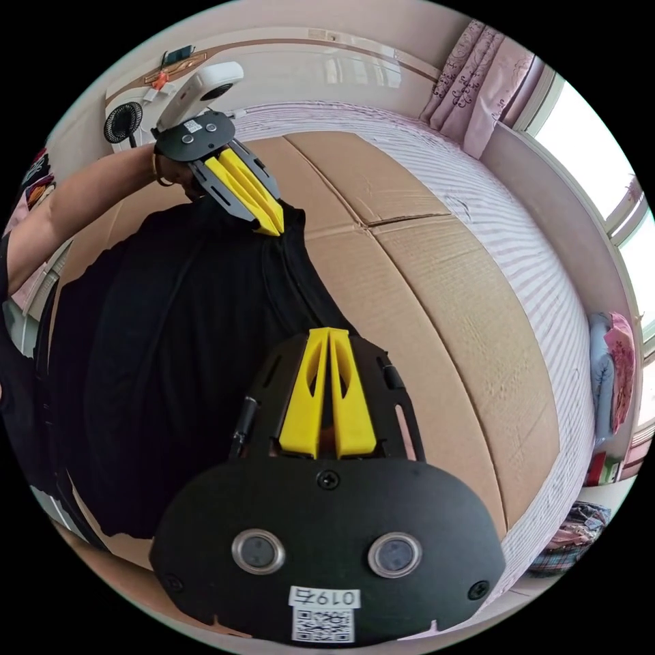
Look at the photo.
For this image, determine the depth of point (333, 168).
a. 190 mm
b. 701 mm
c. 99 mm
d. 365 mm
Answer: d. 365 mm
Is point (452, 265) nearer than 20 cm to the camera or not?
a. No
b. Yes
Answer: a. No
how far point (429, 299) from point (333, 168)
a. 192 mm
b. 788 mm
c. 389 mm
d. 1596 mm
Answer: c. 389 mm
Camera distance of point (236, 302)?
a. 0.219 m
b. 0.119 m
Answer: a. 0.219 m
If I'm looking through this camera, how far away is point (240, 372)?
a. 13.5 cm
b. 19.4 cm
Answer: b. 19.4 cm
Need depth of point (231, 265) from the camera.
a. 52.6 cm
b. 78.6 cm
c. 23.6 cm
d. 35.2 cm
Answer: c. 23.6 cm
